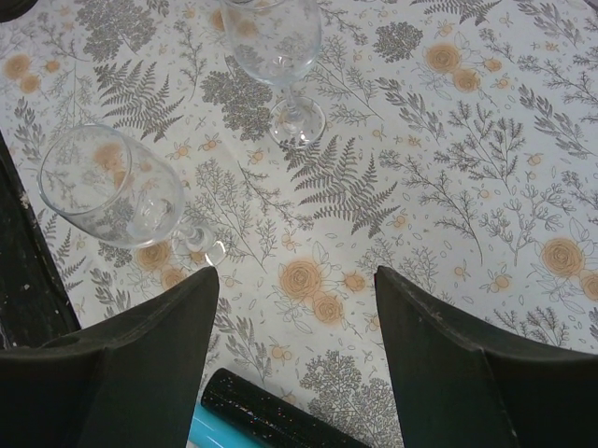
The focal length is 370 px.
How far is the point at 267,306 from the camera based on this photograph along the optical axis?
38.6 centimetres

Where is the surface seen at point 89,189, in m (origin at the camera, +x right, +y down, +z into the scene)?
(-0.129, -0.024, 0.223)

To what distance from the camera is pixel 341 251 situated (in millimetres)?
392

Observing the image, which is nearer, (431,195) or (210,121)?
(431,195)

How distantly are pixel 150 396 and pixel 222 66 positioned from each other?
464mm

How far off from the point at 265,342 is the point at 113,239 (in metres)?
0.191

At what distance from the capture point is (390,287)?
127 millimetres

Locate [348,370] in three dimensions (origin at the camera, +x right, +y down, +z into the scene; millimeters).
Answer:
(48, 140, 361)

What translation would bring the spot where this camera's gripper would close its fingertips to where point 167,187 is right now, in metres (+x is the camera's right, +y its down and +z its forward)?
(-0.095, -0.049, 0.119)

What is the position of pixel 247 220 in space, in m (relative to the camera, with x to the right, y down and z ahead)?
(-0.059, -0.008, 0.413)

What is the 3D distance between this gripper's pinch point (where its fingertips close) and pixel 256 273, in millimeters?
253

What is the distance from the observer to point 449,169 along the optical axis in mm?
402

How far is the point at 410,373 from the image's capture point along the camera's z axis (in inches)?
4.06

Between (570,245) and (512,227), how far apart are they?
5.7 centimetres

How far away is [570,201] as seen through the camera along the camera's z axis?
0.379m

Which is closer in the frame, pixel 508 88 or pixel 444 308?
pixel 444 308

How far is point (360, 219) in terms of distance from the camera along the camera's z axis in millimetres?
399

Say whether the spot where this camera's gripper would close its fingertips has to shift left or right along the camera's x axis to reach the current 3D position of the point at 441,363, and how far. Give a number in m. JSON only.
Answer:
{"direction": "right", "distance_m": 0.033}

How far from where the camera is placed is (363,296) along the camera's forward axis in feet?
1.239

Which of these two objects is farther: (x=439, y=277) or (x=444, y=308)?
(x=439, y=277)

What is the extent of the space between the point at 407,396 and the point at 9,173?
1.851 ft

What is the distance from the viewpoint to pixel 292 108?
16.70 inches

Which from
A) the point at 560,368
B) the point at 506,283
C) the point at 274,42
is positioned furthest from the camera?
the point at 506,283

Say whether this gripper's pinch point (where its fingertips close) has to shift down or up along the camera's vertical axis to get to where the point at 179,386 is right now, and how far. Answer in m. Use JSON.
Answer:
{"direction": "down", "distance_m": 0.026}

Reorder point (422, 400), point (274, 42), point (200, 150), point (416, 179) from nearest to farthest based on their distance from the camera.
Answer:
point (422, 400)
point (274, 42)
point (416, 179)
point (200, 150)

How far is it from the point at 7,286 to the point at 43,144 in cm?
18.3

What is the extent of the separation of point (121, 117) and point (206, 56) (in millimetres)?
136
